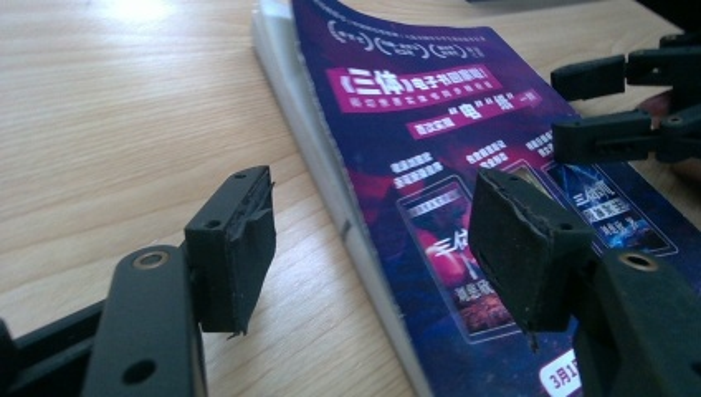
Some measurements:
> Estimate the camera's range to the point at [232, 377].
107 millimeters
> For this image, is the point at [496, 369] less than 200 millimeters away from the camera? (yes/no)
yes
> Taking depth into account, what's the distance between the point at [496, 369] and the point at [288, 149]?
119 millimeters
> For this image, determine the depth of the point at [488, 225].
96 millimeters
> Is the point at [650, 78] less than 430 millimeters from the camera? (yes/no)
yes
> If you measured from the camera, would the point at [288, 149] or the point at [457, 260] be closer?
the point at [457, 260]
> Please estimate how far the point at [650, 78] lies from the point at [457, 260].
188 millimeters
